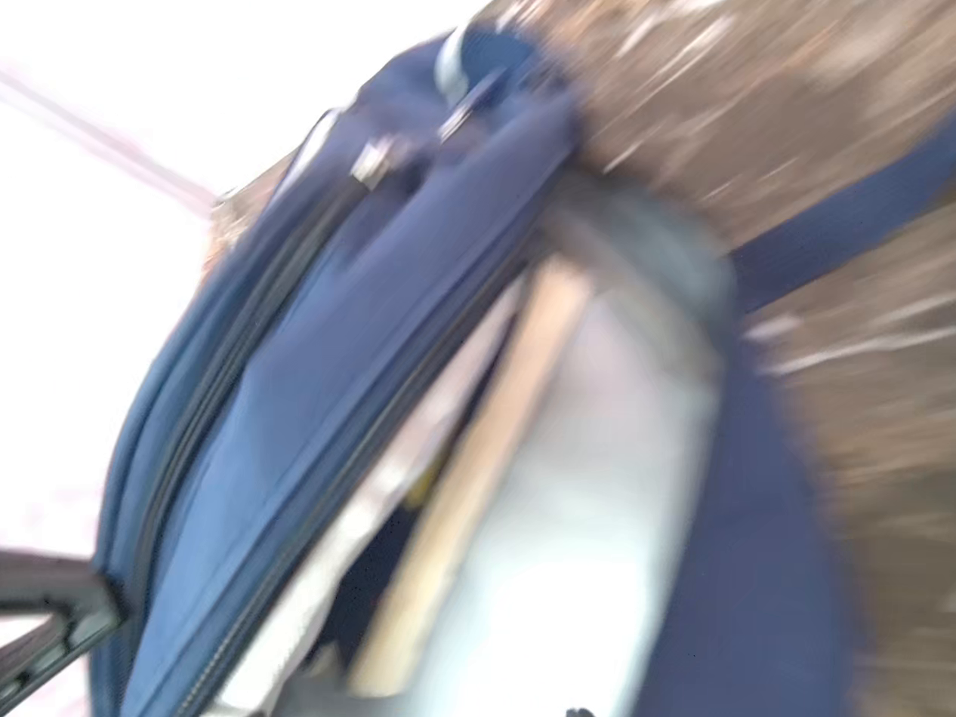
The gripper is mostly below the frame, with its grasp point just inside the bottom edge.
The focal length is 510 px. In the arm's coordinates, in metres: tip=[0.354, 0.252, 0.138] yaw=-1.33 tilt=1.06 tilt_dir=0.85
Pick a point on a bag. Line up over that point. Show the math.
Bag: pixel (365, 338)
Going straight down, the gripper lands at: (673, 651)
Error right in the picture: about -0.012 m
Error up in the picture: about 0.074 m
Picture right, in the arm's axes = (cos(yaw), sin(yaw)) = (cos(-1.33), sin(-1.33)) = (0.238, -0.971)
Picture up, in the arm's axes = (-sin(yaw), cos(yaw)) = (0.971, 0.238)
Move = error right * picture right + error up * picture up = -0.012 * (0.238, -0.971) + 0.074 * (0.971, 0.238) = (0.069, 0.029) m
Goal = tip + move = (0.354, 0.252) + (0.069, 0.029) = (0.423, 0.281) m
Distance to move = sqrt(0.069^2 + 0.029^2) = 0.075 m
Lined up before the move (within 0.02 m)? 0.075 >= 0.02, so no
